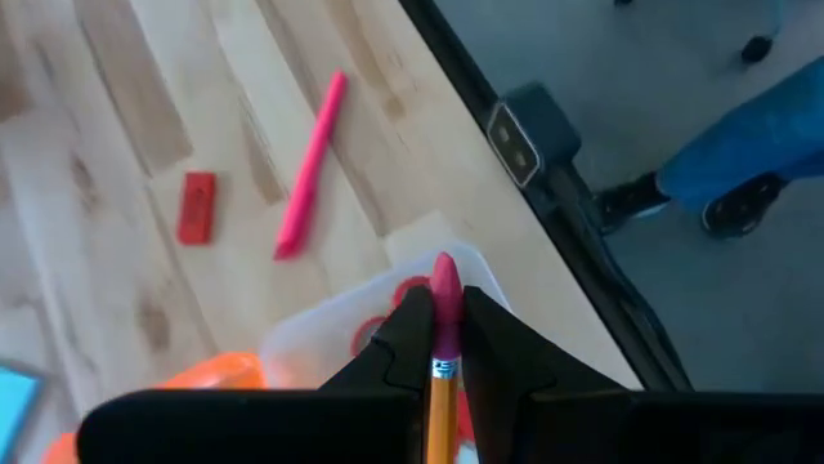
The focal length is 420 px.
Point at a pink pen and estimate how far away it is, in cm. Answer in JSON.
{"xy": [292, 232], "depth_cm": 26.7}
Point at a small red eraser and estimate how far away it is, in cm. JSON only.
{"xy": [196, 217], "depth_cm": 28.0}
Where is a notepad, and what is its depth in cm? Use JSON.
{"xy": [23, 386], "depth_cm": 26.2}
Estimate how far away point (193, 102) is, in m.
0.302
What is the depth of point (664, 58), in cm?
106.5
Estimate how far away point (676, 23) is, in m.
1.084
